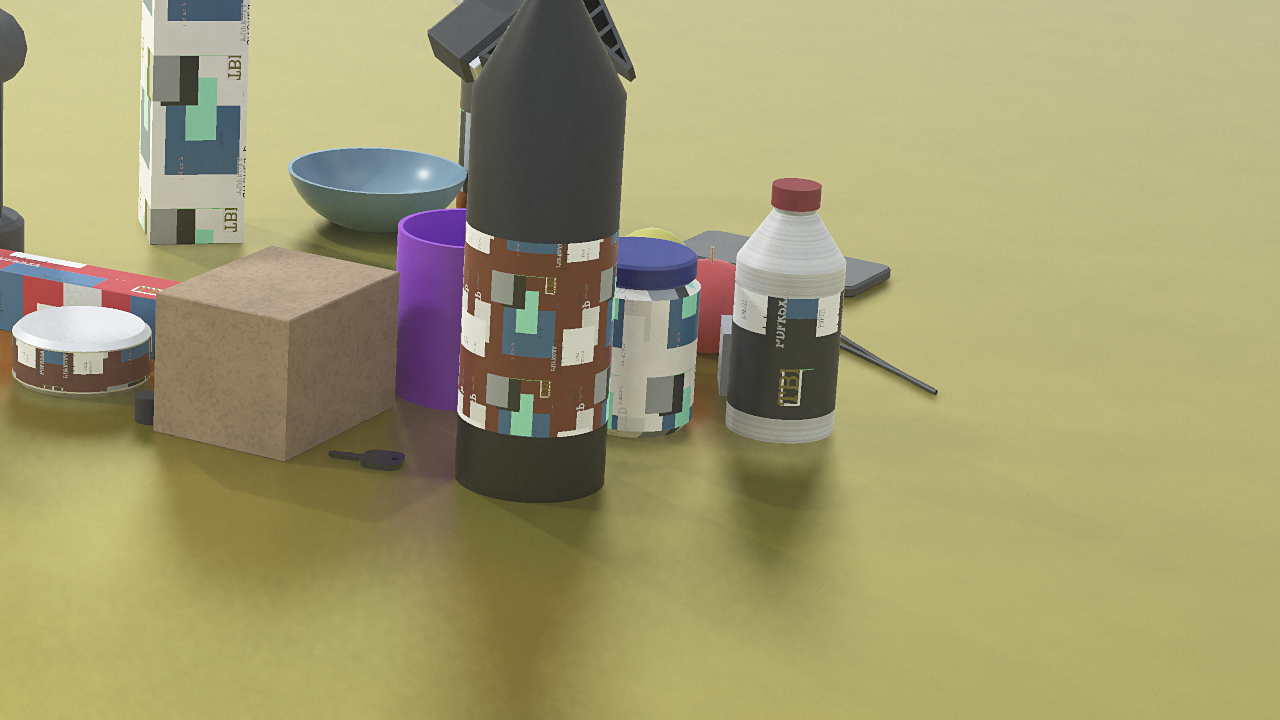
The can at (x=81, y=351) lies at roughly 7.2ft from the camera.
Comparing how far the bowl at (x=374, y=185) and the cap at (x=144, y=407) are from the camera, the nearer is the cap.
The jar at (x=653, y=338) and point (x=151, y=72) differ in depth, and the closer of them is the jar at (x=653, y=338).
The photo places point (x=874, y=277) at a depth of 8.3ft.
